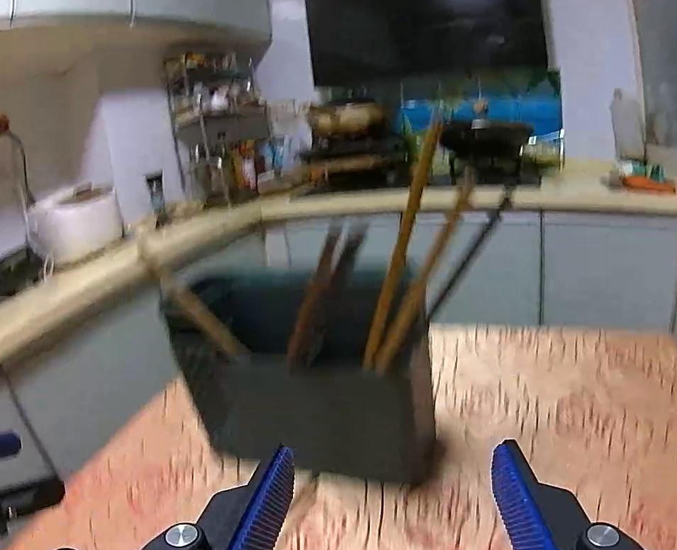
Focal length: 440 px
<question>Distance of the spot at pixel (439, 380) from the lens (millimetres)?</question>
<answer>It's 449 millimetres away.</answer>
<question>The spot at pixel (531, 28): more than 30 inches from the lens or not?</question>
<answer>Yes</answer>
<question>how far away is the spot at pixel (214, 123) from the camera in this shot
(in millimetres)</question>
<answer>Depth: 1504 millimetres.</answer>
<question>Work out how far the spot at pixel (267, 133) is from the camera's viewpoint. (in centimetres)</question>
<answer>178.9 centimetres, roughly.</answer>
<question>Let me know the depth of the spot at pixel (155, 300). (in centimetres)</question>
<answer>Maybe 94.1 centimetres.</answer>
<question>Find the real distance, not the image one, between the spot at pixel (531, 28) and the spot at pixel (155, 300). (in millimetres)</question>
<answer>Somewhere around 1380 millimetres.</answer>
